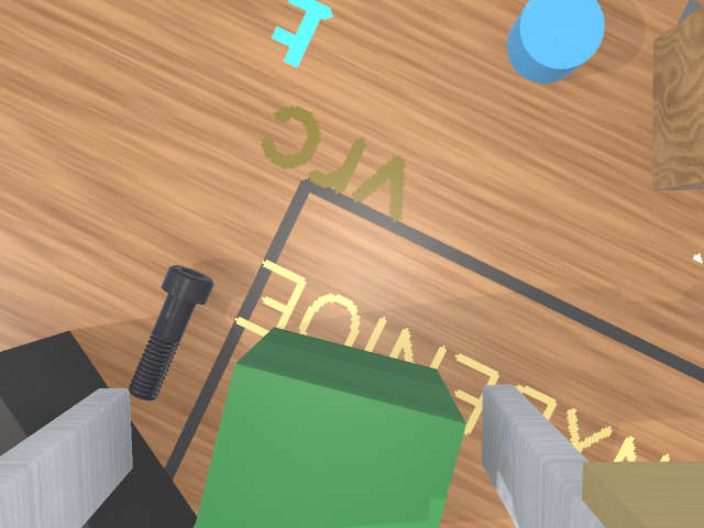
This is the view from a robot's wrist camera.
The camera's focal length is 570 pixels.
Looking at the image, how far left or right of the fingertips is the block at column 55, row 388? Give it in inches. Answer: Left: 2.4 in.
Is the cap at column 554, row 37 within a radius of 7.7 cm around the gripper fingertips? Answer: Nope.
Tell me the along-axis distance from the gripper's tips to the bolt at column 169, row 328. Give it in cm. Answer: 1.4 cm.
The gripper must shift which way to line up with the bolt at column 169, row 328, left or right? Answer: Left.
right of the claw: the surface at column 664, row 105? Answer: Yep.
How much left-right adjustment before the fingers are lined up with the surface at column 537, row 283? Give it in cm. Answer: Right: 6.1 cm.
